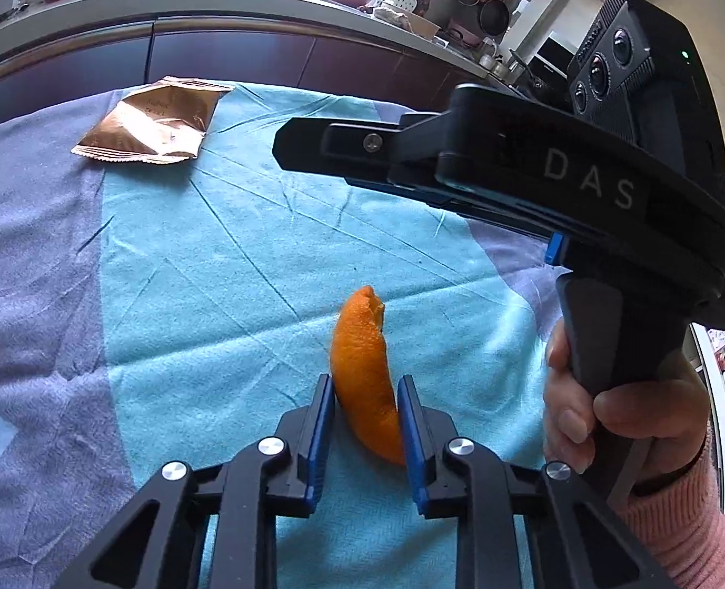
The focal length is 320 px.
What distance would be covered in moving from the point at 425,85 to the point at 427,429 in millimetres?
1167

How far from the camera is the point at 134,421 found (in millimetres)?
86

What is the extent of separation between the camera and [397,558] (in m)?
0.095

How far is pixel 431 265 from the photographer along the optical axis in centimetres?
20.6

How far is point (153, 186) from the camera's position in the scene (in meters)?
0.145

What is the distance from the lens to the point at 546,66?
4.152ft

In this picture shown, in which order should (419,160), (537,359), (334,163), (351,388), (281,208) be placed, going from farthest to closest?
(537,359) > (281,208) > (351,388) > (334,163) > (419,160)

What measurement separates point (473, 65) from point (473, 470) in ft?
4.680

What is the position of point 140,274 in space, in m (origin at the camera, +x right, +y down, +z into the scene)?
(-0.097, -0.009, 0.117)

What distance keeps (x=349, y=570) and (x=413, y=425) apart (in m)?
0.067

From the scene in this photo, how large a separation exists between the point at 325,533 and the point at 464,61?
4.445ft

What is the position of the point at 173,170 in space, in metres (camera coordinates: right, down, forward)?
(-0.112, -0.074, 0.158)

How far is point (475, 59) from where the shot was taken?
1345 millimetres

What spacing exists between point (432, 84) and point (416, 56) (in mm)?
221

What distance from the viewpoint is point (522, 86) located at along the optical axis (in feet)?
4.055

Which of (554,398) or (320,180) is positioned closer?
(554,398)

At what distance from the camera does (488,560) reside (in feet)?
0.126

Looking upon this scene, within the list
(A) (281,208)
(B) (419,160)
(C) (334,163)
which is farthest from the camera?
(A) (281,208)

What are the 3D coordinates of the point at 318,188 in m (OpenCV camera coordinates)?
(-0.028, -0.069, 0.202)

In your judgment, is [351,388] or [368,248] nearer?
[351,388]

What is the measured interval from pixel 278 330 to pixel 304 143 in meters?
0.077

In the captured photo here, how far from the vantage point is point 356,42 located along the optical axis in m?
0.581

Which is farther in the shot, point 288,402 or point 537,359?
point 537,359
